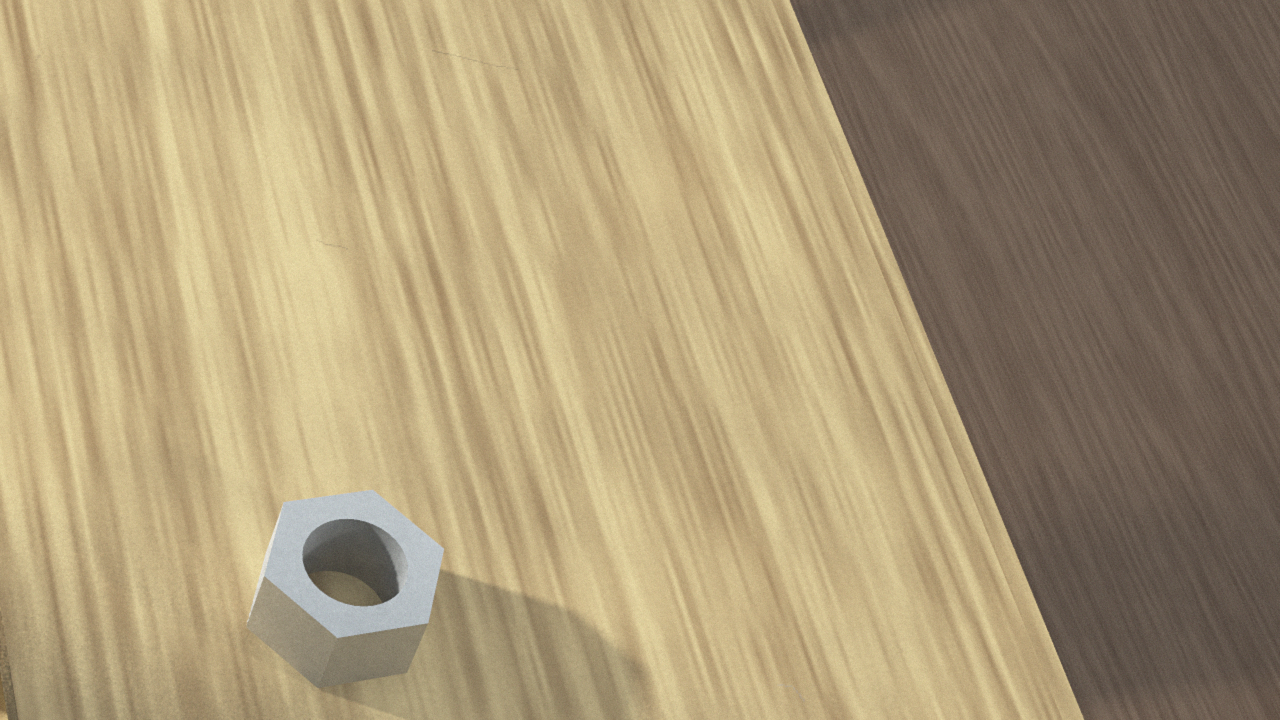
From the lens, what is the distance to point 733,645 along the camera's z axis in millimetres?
485

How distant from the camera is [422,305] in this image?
0.513 metres

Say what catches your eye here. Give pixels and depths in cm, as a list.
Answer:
- nut (363,554): 46.6 cm

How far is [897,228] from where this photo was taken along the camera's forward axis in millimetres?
1872

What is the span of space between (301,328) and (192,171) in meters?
0.038

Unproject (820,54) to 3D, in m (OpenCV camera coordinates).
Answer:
(0.118, -0.200, 1.960)

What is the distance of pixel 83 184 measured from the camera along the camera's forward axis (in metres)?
0.507

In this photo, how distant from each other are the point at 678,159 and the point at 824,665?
0.113 meters

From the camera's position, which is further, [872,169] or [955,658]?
[872,169]

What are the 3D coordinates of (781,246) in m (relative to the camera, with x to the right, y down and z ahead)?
(0.026, -0.021, 0.550)

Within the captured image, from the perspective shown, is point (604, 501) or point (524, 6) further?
point (524, 6)

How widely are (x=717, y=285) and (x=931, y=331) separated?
4.241 ft

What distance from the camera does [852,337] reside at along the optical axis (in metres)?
0.540

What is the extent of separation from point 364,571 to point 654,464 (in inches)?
2.37

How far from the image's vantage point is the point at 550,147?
1.798 ft

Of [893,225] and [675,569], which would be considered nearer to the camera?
[675,569]

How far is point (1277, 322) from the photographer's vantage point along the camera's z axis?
1924 millimetres

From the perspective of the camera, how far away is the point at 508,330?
1.690 feet
